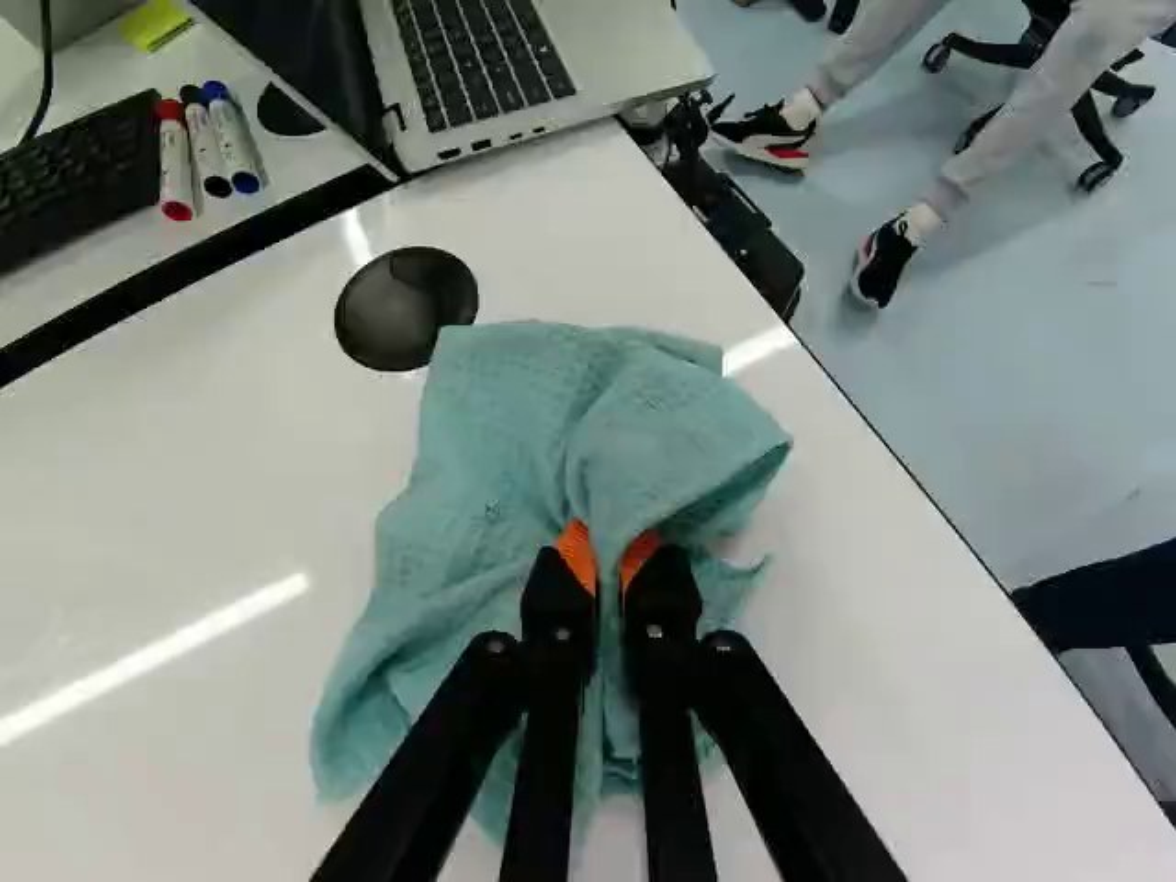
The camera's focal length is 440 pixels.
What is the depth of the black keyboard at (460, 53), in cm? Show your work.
True span ~ 10.3 cm
Edges: (410, 67), (545, 30)
Span in pixels = sqrt((545 - 410)**2 + (67 - 30)**2) = 140 px
Distance from the camera = focal length * true span / span in pixels = 440 * 10.3 / 140 = 32.4 cm
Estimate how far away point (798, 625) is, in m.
0.21
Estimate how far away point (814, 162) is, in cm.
133.4
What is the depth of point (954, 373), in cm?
109.6
